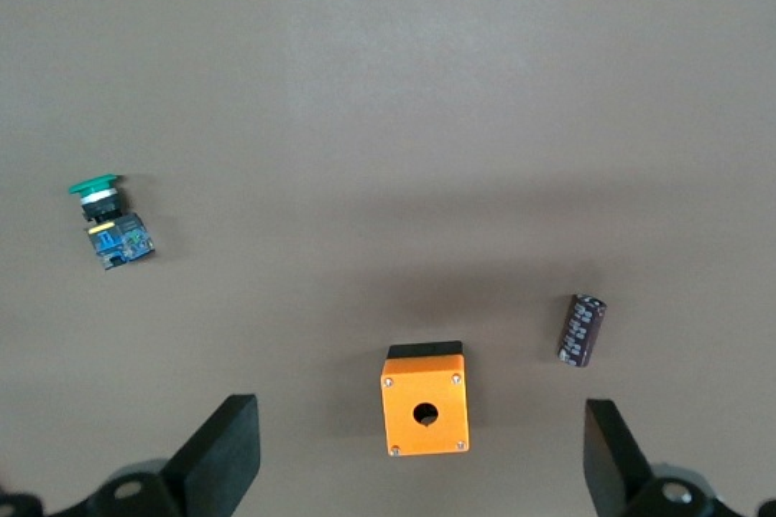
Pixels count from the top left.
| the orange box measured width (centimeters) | 7 |
